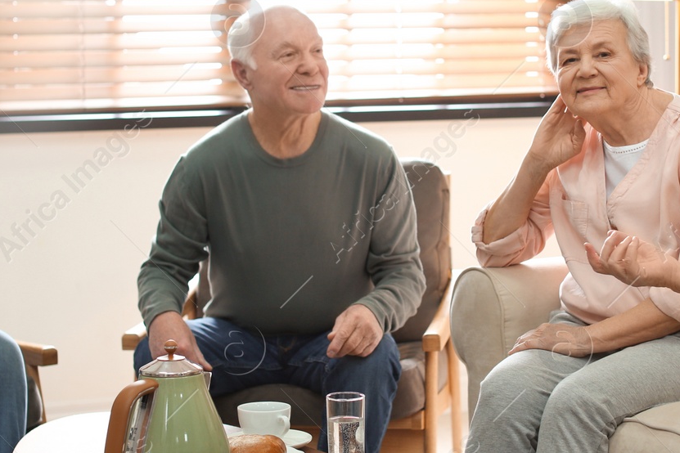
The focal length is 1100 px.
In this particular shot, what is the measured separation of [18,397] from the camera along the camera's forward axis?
2.27 metres

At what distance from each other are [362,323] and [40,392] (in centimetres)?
73

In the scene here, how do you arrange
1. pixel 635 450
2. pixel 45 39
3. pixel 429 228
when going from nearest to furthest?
pixel 635 450 < pixel 429 228 < pixel 45 39

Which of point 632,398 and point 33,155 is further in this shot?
point 33,155

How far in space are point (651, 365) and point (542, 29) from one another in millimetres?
2107

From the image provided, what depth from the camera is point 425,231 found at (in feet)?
9.09

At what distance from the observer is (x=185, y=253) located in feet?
8.12

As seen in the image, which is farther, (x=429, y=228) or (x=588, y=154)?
(x=429, y=228)

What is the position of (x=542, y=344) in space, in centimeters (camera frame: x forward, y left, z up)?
(208, -38, -22)

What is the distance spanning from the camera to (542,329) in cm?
211

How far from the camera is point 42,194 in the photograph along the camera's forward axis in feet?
11.4

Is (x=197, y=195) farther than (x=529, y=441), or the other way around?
(x=197, y=195)

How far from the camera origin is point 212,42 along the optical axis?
3544 mm

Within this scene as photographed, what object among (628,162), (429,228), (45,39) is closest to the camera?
(628,162)

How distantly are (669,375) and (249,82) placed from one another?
1122 millimetres

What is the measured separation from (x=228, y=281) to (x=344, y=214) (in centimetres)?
30

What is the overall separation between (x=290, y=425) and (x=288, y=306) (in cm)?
35

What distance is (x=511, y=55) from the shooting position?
376 centimetres

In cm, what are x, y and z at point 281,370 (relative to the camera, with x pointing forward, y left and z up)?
(237, 12, -31)

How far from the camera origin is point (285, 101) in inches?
93.9

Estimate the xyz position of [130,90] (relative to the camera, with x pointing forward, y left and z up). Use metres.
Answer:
(3.53, 0.67, 0.44)

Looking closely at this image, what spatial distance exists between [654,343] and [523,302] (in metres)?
0.34

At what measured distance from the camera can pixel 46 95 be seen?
3.46m
